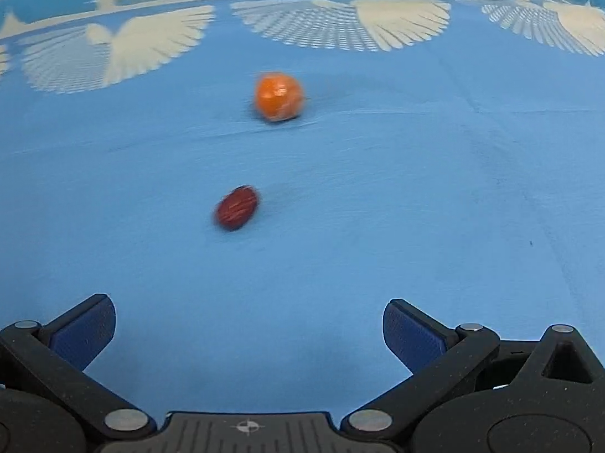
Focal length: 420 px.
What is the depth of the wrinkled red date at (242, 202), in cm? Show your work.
Actual size ≈ 3.1 cm
Endpoints: (220, 225), (254, 190)
Size in pixels = sqrt((254 - 220)^2 + (225 - 190)^2) = 49 px
Distance from the camera = focal length * actual size / size in pixels = 420 * 3.1 / 49 = 26.6 cm
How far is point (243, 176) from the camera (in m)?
0.297
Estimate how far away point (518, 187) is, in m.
0.256
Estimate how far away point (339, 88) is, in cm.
35.3
